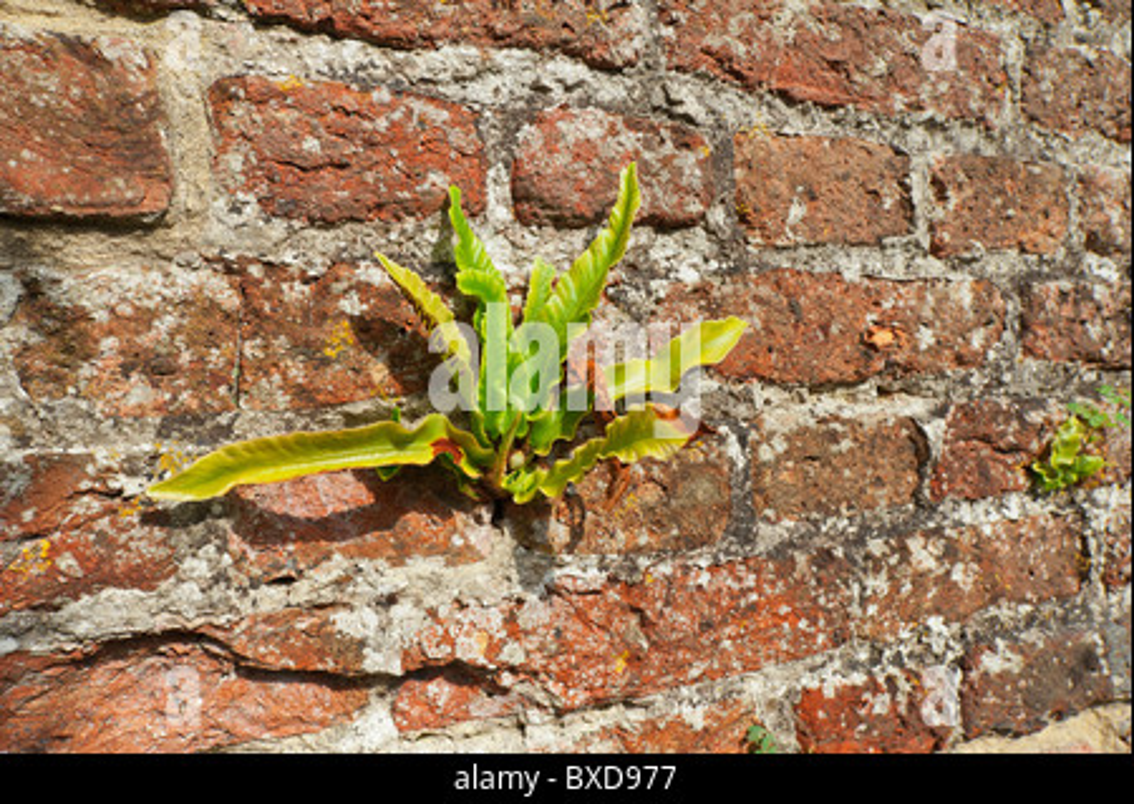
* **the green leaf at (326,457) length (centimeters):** 14.4
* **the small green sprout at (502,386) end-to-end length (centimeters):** 29.3
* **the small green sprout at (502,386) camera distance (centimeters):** 50.5
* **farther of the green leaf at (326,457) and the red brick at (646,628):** red brick
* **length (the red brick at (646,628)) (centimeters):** 23.7
